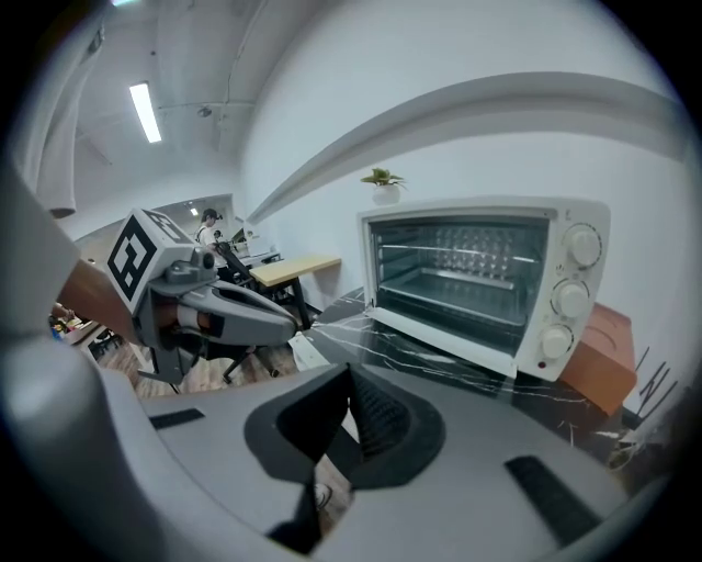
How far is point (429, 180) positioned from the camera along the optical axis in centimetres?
66.2

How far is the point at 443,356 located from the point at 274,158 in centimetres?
207.4

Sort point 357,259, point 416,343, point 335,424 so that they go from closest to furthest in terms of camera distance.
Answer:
point 335,424
point 416,343
point 357,259

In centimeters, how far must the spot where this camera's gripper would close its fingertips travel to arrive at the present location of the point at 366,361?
21.4

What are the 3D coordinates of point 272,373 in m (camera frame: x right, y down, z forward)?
(-0.609, 0.690, 1.079)

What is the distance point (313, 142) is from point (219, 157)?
136.26 inches

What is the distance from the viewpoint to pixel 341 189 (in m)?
1.079

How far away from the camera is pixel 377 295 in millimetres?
404

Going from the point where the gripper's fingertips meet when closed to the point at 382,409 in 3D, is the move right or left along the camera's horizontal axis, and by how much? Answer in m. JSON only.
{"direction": "right", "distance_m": 0.021}

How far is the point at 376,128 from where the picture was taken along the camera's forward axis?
0.674 metres

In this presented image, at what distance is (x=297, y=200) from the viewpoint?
1.547 metres

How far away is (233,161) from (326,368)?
4558 millimetres

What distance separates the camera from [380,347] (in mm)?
327

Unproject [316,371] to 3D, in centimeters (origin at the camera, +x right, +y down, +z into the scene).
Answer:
(-2.2, 5.4, 9.2)

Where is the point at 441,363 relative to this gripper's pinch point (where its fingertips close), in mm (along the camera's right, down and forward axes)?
(163, 92, 150)

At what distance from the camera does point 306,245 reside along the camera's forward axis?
65.98 inches

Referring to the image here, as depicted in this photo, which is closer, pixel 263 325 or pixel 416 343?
pixel 263 325

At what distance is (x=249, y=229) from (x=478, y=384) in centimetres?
418.2

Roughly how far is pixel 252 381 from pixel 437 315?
140.6cm

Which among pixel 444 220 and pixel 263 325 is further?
pixel 444 220

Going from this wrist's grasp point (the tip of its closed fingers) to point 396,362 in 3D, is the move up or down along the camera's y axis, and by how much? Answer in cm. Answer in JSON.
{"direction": "down", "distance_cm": 9.5}

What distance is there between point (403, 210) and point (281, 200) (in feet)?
6.719

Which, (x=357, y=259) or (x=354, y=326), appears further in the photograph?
(x=357, y=259)

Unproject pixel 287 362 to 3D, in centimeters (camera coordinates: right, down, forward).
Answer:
(-53.5, 65.8, 121.9)

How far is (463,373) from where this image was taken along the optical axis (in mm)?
226

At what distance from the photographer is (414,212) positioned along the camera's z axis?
255mm

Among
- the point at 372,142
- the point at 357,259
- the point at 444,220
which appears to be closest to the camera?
the point at 444,220
